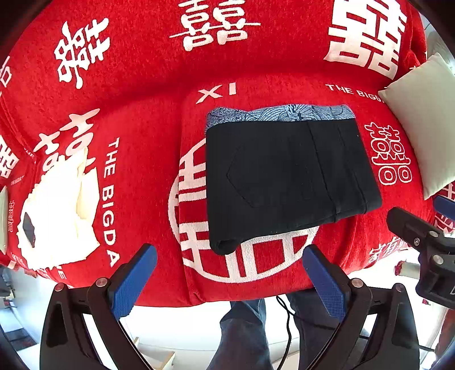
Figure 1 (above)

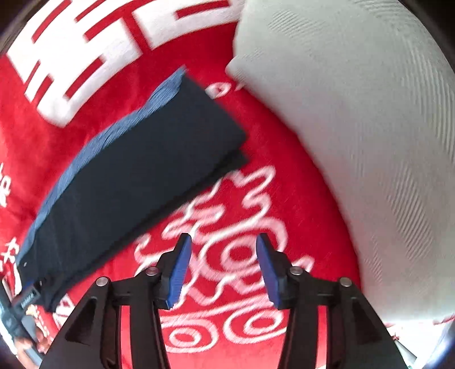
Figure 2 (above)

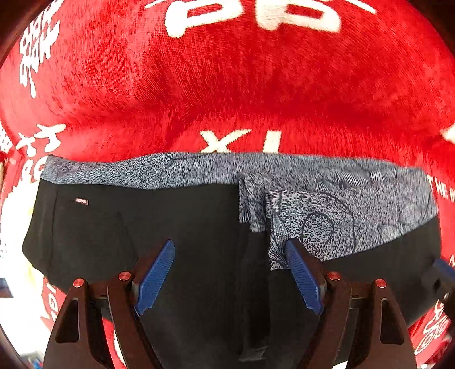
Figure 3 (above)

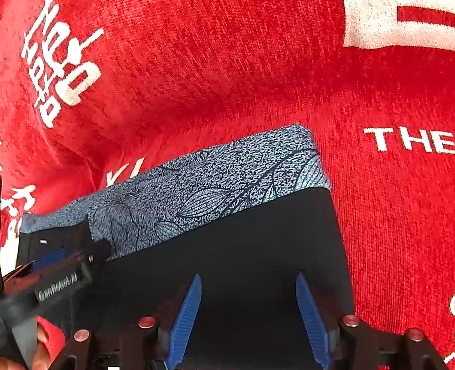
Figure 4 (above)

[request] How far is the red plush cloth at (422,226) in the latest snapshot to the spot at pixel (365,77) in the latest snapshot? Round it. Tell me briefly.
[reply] Around 5 inches, point to point.
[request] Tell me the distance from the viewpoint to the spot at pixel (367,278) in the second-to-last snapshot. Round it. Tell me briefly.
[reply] About 4 inches.
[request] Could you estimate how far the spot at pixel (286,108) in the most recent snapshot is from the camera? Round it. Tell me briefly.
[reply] Roughly 8 inches from the viewpoint.
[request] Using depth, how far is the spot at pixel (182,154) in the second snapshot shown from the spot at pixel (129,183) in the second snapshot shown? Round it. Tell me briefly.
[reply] About 3 inches, straight-line.
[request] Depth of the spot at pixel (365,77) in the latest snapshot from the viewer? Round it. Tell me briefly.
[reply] 6 inches.
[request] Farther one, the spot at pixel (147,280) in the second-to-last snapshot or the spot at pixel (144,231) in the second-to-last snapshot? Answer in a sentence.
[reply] The spot at pixel (144,231) in the second-to-last snapshot is the more distant one.
